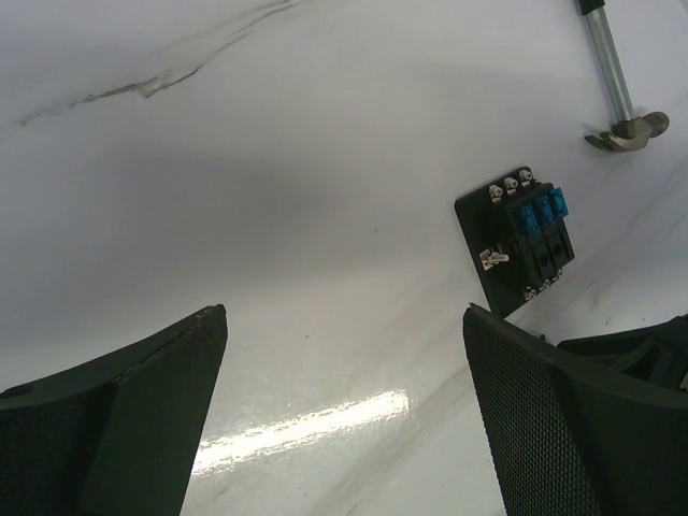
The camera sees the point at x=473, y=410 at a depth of 273 mm.
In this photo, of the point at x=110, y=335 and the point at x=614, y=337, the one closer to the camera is the point at x=110, y=335.
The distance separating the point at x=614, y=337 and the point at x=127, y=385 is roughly 280 mm.
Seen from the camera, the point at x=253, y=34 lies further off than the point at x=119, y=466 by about 127 mm.
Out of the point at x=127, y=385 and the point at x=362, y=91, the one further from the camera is the point at x=362, y=91.
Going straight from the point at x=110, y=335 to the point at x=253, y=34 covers 160 mm.
